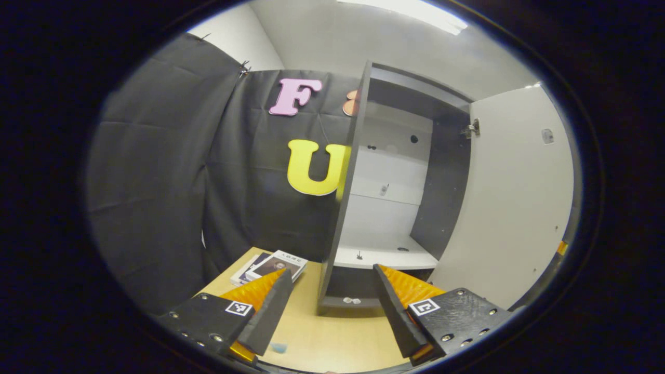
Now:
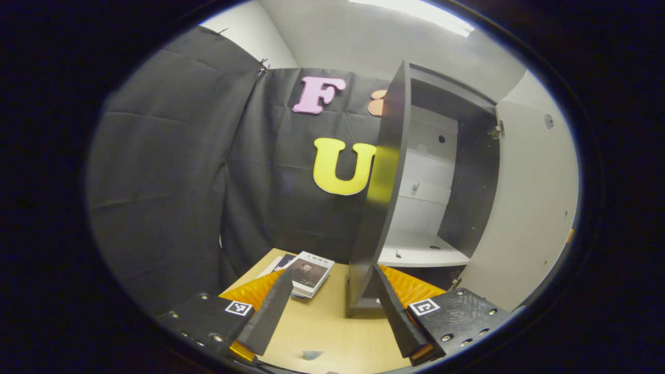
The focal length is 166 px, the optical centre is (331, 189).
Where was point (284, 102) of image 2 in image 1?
[261, 104]
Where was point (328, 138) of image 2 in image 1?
[302, 139]
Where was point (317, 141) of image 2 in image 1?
[291, 143]
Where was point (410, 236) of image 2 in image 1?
[377, 237]
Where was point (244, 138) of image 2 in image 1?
[223, 141]
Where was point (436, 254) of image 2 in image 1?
[403, 256]
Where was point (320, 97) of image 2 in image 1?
[295, 99]
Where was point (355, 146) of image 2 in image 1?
[328, 147]
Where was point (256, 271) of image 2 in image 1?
[234, 269]
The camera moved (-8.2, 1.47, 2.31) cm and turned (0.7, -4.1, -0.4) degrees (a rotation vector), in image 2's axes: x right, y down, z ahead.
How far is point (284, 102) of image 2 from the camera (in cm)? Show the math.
In image 1: (261, 104)
Lens distortion: too large to triangulate
Depth by eye ≈ 86.5 cm
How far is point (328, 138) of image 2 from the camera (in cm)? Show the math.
In image 1: (302, 139)
Lens distortion: too large to triangulate
Depth by eye ≈ 86.9 cm
